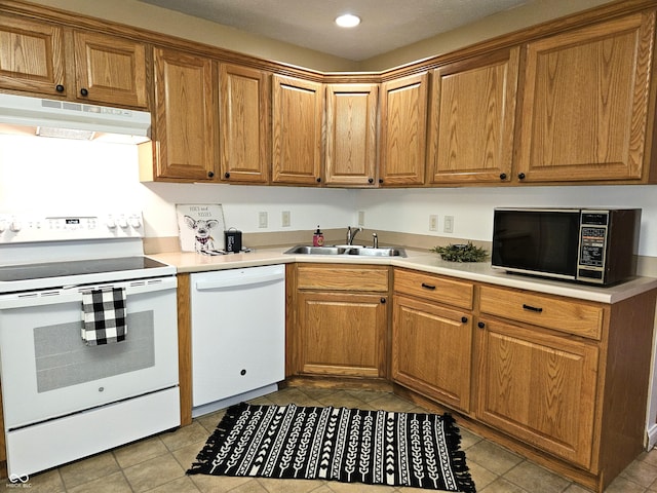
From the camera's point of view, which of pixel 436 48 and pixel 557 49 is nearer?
pixel 557 49

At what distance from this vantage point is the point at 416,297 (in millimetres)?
2578

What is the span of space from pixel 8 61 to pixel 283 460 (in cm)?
227

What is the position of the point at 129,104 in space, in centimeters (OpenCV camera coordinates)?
(-107, -76, 232)

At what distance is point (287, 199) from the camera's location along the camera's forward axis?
3396mm

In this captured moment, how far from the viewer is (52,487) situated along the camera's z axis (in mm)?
1902

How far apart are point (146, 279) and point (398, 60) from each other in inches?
97.1

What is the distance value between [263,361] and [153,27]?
215 centimetres

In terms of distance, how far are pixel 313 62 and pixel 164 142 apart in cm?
151

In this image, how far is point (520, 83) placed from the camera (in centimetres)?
227

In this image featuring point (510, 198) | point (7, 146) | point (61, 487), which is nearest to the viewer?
point (61, 487)

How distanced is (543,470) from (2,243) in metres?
2.90

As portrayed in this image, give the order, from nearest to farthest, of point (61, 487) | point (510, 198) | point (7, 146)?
1. point (61, 487)
2. point (7, 146)
3. point (510, 198)

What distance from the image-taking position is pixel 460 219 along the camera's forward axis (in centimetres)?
298

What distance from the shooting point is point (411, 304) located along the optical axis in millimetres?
2611

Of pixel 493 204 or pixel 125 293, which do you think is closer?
pixel 125 293

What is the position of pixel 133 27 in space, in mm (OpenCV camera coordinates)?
(-1032, -1163, 2297)

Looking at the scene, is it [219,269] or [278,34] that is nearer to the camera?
[219,269]

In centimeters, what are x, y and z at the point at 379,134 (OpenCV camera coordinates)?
(36, -79, 305)

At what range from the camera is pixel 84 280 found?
2.00 meters

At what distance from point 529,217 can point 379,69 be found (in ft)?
6.45

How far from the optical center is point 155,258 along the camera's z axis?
257cm

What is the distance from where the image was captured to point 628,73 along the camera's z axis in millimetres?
1885
